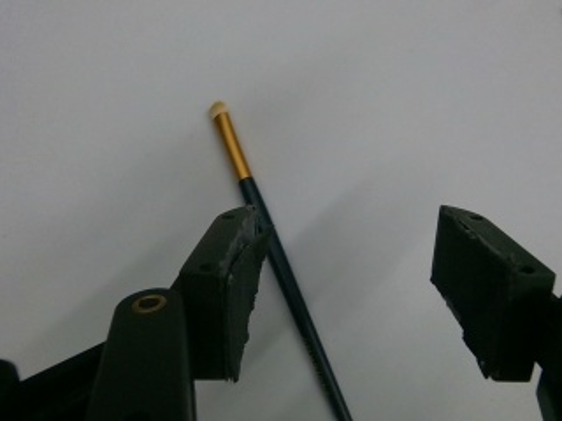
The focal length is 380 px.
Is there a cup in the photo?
No, there is no cup in view.

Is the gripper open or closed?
Open

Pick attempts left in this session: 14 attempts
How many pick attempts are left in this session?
There are 14 attempts left.

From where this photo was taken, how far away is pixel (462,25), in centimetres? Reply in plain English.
The depth is 21 centimetres.

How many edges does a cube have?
A cube has twelve edges.

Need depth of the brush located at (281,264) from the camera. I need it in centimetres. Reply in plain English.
About 16 centimetres.

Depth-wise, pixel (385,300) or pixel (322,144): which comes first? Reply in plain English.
Pixel (385,300) is in front.

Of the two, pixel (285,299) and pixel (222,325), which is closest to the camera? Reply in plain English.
Pixel (222,325), it seems.

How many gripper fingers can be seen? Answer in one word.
Two

